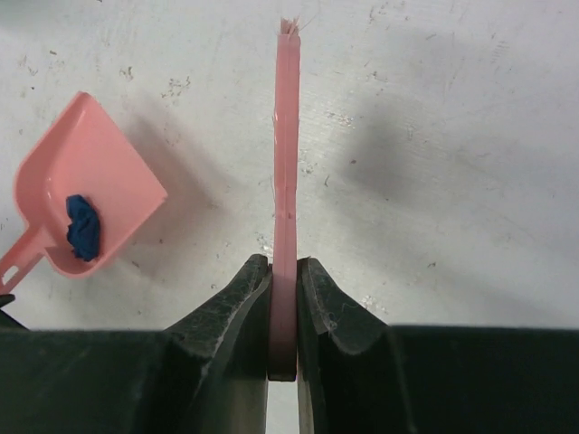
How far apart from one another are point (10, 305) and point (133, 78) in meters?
0.353

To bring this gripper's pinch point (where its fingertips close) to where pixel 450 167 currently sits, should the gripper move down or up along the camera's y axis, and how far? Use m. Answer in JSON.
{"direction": "up", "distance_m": 0.057}

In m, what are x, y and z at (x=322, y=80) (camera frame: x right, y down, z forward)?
(0.029, -0.119, 0.343)

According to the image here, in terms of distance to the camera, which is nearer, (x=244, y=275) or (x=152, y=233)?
(x=244, y=275)

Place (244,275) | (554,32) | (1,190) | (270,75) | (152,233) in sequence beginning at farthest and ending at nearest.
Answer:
1. (1,190)
2. (152,233)
3. (270,75)
4. (554,32)
5. (244,275)

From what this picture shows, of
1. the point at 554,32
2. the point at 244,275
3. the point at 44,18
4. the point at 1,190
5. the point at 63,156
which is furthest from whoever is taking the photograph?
the point at 1,190

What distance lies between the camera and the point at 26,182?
378 mm

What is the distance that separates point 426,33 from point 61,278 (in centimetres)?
48.2

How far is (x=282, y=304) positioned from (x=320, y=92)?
0.857 ft

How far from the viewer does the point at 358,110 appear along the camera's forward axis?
0.332 m

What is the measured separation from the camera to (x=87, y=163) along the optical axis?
0.377 metres

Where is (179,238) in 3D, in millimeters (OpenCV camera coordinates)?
(-114, 22, 409)

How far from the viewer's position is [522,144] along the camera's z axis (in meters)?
0.287

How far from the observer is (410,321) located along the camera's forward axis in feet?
1.061

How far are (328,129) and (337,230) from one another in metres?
0.088

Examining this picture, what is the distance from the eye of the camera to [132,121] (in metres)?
0.428

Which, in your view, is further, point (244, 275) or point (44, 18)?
point (44, 18)

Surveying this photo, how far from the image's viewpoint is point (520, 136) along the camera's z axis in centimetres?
28.7

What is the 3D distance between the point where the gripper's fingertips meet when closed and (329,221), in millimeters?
201

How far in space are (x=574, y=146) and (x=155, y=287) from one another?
400mm

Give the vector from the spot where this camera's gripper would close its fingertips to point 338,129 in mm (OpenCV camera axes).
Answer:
(45, -93, 190)

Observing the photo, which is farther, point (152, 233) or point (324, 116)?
point (152, 233)

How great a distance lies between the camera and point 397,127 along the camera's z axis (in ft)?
1.052

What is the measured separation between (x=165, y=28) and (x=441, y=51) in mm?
276

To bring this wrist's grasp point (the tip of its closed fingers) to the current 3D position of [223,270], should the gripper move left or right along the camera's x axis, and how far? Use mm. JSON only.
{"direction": "left", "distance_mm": 64}

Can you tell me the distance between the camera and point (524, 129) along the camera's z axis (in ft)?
0.938

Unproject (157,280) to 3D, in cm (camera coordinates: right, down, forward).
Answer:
(-14.2, 6.9, 42.3)
